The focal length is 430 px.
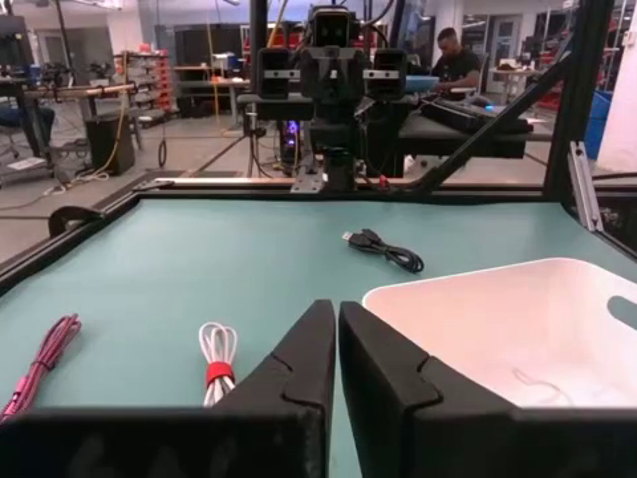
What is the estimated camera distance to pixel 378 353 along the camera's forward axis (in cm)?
7.6

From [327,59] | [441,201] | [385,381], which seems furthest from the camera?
[441,201]

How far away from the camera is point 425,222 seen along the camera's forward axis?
0.65 meters

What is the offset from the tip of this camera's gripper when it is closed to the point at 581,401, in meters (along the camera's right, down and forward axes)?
(0.188, 0.100, 0.212)

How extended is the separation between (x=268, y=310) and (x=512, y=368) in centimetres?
22.6

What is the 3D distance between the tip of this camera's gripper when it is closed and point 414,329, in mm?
246

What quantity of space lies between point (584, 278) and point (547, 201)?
0.42m

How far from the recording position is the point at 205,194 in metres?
0.78

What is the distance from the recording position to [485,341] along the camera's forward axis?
364mm

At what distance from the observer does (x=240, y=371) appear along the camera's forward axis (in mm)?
350

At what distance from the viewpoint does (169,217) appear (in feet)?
2.24

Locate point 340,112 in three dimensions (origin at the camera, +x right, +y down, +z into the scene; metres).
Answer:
(0.034, -0.202, 0.689)

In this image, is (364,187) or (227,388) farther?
(364,187)

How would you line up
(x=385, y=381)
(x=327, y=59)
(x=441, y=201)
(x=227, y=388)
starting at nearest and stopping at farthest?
(x=385, y=381) → (x=227, y=388) → (x=327, y=59) → (x=441, y=201)

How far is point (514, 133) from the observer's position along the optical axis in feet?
2.48

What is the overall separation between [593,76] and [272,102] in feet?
1.56

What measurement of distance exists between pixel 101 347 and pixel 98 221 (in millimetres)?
329

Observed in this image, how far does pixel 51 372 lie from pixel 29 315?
0.11 m

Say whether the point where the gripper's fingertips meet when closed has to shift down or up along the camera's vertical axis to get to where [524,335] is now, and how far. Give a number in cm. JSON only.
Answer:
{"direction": "down", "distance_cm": 6.2}

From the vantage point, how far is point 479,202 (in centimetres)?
72.7

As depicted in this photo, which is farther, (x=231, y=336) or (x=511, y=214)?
(x=511, y=214)

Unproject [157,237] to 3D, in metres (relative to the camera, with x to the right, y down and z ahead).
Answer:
(-0.233, -0.003, 0.609)

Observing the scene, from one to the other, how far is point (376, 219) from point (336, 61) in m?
0.24

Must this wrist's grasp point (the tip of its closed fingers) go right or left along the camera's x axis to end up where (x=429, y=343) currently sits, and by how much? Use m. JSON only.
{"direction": "right", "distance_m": 0.083}

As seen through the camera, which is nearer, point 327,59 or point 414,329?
point 414,329

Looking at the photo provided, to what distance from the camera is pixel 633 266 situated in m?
0.52

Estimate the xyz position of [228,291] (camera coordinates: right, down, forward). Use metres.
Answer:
(-0.099, 0.058, 0.469)
